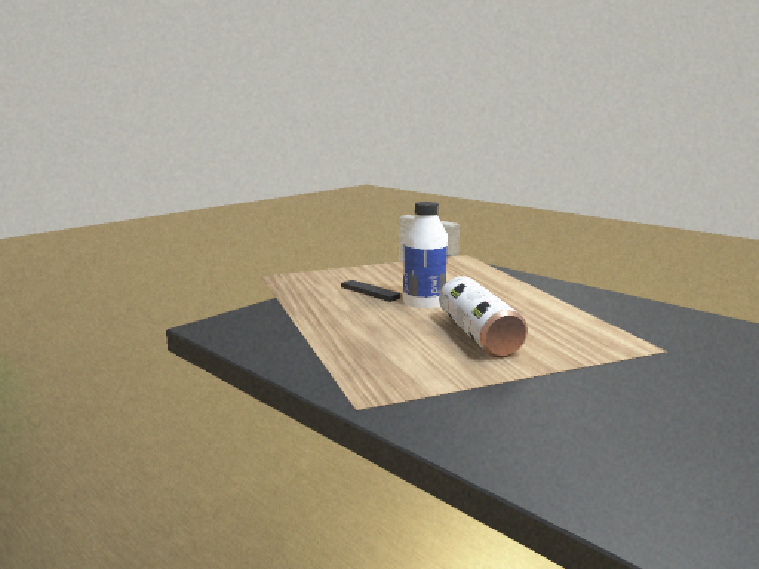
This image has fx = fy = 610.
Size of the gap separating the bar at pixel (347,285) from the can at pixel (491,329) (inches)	3.3
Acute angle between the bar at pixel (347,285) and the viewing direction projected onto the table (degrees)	48
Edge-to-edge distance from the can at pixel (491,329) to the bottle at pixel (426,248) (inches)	1.4
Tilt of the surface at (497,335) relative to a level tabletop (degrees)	90
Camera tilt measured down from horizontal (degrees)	18
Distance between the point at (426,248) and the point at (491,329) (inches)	6.9
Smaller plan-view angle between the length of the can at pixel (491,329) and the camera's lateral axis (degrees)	75
